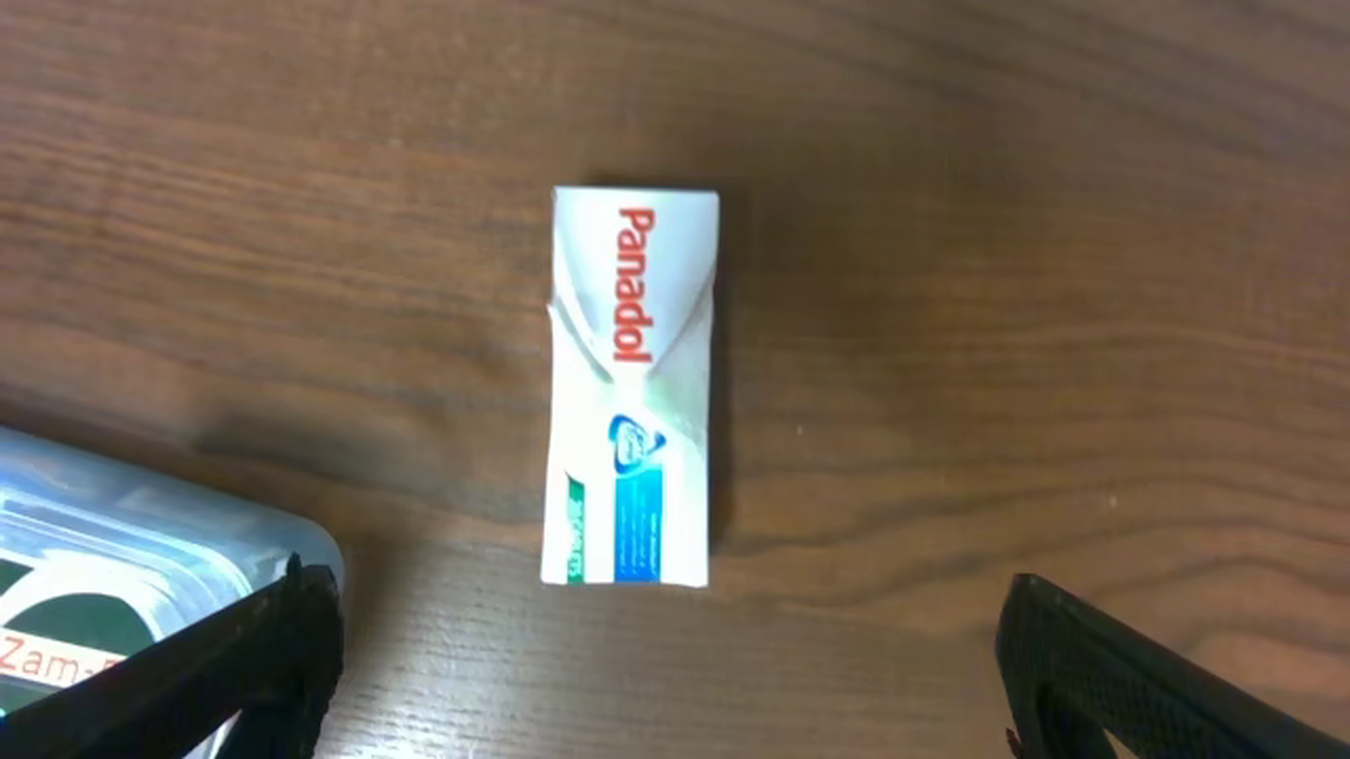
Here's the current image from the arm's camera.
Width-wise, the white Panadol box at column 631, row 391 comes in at 0.046 meters.
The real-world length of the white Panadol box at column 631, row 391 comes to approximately 0.118 meters.
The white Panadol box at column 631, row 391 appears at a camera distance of 0.201 meters.
